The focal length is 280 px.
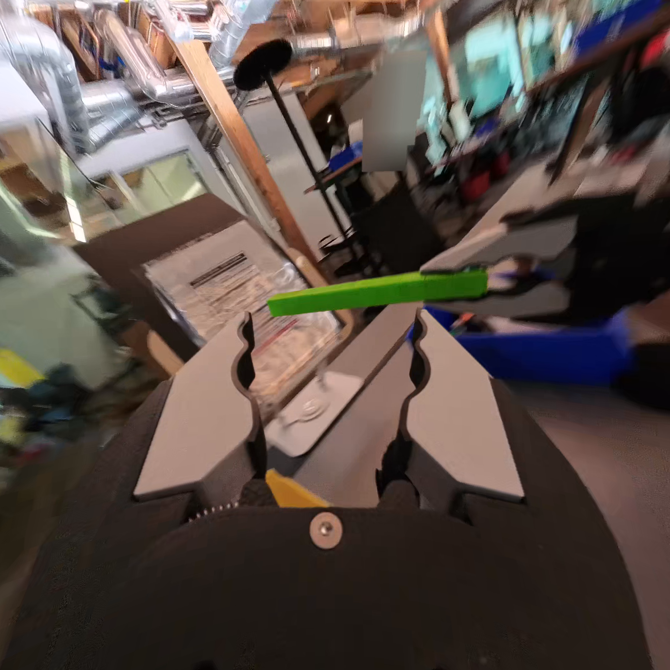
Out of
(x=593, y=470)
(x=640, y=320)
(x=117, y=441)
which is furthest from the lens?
(x=640, y=320)

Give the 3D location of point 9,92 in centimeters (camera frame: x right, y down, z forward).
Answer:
(-208.5, -154.9, 179.9)

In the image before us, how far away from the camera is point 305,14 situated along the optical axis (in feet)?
12.094

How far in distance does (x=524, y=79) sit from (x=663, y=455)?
21.361ft

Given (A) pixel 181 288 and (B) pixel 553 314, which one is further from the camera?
(A) pixel 181 288

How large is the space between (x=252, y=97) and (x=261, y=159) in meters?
2.510

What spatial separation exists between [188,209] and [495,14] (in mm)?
6701

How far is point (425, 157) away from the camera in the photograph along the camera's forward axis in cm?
445.0

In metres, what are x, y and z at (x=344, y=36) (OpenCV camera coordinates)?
(0.128, -4.119, 3.883)

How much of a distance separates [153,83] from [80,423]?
14.936 feet

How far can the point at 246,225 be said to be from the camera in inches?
22.22

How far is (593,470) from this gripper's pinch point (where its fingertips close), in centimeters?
37.2

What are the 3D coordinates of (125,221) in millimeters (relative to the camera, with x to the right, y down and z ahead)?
(-2742, -1489, 3673)

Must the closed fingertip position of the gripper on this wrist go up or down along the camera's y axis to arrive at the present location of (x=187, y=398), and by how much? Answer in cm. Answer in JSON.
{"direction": "down", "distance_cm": 3.3}

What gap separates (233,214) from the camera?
59.2 cm

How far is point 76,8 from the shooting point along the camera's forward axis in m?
2.224

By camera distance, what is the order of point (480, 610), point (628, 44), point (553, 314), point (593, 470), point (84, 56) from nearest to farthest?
point (480, 610), point (553, 314), point (593, 470), point (628, 44), point (84, 56)

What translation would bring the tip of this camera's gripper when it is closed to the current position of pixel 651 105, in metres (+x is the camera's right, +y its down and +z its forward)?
(2.105, -1.515, 1.718)

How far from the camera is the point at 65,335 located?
460.6 cm

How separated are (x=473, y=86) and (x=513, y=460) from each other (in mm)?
6991

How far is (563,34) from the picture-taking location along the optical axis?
4085 mm

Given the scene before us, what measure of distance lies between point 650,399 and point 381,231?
99.7 cm

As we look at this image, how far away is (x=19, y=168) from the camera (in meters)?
3.302

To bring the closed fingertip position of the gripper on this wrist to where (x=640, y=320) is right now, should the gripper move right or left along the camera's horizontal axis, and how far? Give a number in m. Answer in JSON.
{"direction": "right", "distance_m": 0.484}

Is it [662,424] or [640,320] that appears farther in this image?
[640,320]

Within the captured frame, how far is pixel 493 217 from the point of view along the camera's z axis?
1271 millimetres

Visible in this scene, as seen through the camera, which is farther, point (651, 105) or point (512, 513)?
point (651, 105)
